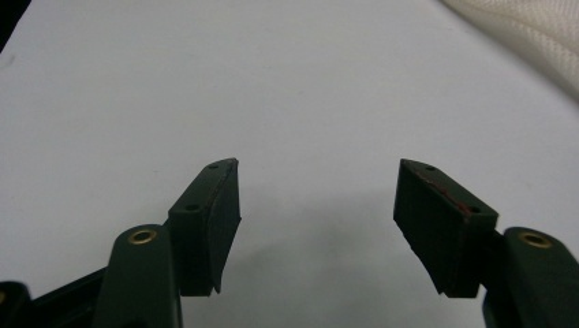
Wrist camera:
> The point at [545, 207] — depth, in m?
Measured from the camera, the point at [545, 207] is 0.143 metres away.
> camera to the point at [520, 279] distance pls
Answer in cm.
The point at [520, 279] appears at a camera distance of 5.4 centimetres.
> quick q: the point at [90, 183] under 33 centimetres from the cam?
Yes
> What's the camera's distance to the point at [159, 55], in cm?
The point at [159, 55] sits 20.1 centimetres from the camera.
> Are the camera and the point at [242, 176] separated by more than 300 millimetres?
No
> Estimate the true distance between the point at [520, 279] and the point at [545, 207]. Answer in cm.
Straight-line distance, the point at [520, 279] to the point at [545, 207]: 12.1 centimetres.
